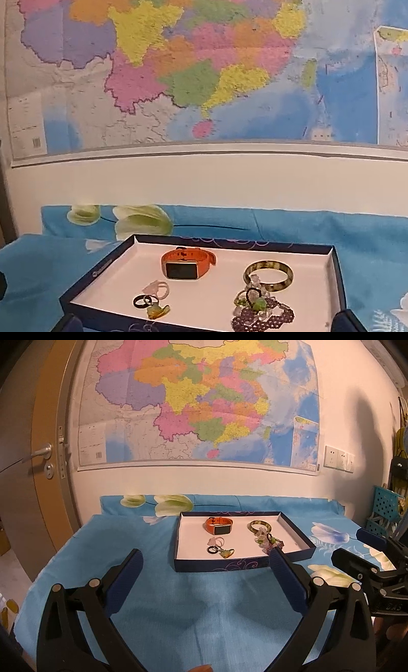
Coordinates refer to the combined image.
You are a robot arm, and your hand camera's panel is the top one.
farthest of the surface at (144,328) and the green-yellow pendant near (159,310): The green-yellow pendant near (159,310)
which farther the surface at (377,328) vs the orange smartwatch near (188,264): The orange smartwatch near (188,264)
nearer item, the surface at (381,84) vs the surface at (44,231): The surface at (381,84)
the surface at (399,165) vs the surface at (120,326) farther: The surface at (399,165)
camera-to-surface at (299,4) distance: 0.413 m
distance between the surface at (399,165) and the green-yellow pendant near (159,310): 0.408 m
